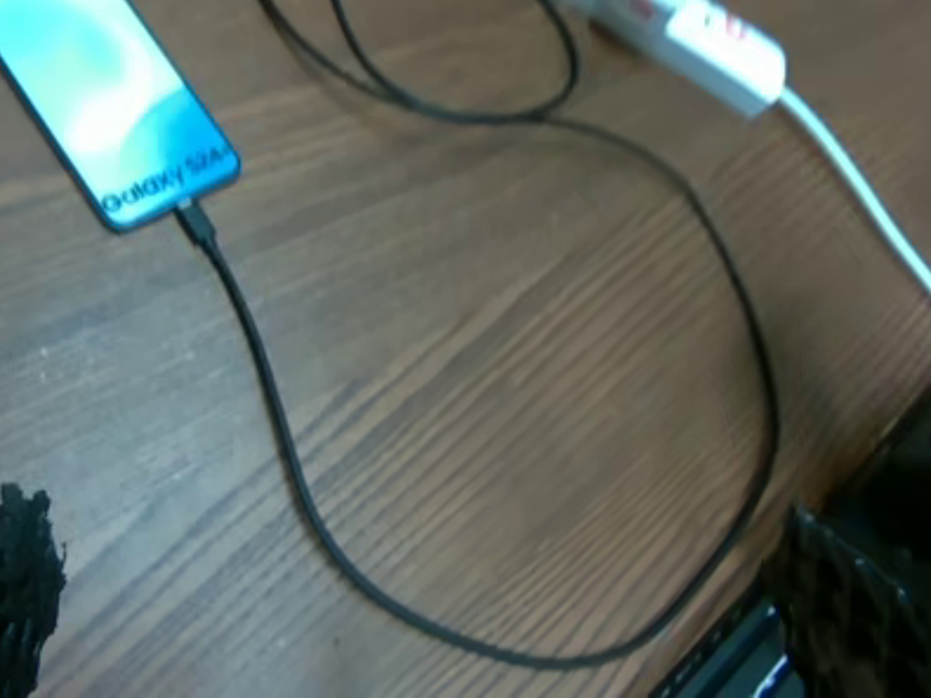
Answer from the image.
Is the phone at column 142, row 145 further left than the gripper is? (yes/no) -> yes
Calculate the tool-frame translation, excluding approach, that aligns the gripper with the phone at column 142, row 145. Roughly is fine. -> left by 14 centimeters; down by 4 centimeters
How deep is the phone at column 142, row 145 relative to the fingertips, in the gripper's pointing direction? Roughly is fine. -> 30 centimeters
